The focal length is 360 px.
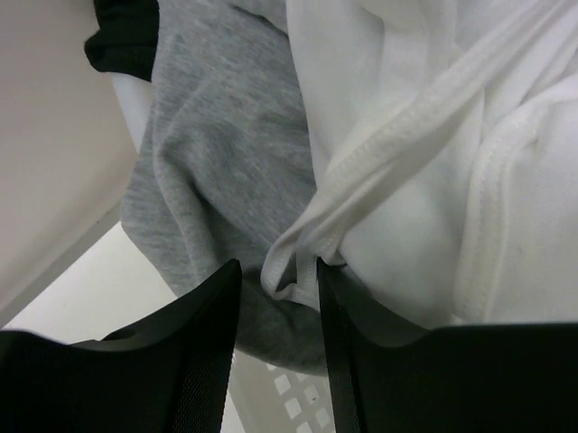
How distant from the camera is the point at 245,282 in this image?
0.141 meters

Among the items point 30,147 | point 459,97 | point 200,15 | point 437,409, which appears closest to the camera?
point 437,409

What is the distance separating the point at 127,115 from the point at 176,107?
0.042m

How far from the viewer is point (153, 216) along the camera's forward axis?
14.9 centimetres

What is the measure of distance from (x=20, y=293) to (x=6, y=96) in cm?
31.0

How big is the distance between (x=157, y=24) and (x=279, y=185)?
109 millimetres

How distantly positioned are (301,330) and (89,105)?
22.1 cm

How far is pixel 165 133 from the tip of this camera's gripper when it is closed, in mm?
78

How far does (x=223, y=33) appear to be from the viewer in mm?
110

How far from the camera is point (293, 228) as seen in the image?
11.2cm

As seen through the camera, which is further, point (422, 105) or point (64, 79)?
point (64, 79)

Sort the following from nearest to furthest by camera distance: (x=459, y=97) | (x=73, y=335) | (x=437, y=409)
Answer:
(x=437, y=409) → (x=459, y=97) → (x=73, y=335)

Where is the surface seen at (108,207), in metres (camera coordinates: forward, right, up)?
(0.360, -0.186, 0.012)

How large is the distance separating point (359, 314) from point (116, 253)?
1.068ft

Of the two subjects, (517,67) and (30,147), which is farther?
(30,147)

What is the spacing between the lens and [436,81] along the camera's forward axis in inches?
3.13

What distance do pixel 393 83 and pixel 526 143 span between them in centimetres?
3.3

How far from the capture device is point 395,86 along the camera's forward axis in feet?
0.281

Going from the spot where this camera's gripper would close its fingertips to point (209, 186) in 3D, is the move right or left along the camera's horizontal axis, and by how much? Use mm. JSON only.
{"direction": "left", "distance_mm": 30}

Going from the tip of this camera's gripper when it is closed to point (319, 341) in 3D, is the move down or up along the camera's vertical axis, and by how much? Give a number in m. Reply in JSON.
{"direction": "down", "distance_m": 0.028}

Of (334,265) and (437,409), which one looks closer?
(437,409)

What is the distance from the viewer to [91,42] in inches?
7.56

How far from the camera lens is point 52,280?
1.305 feet

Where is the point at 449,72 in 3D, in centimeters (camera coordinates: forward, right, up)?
(7.8, 3.5, 3.3)

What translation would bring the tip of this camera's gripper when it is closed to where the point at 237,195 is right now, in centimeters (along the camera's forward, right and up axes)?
(0.3, -1.8, 3.0)

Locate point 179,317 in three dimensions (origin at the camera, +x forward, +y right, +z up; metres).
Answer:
(0.087, -0.027, -0.024)

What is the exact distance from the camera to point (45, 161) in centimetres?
27.6
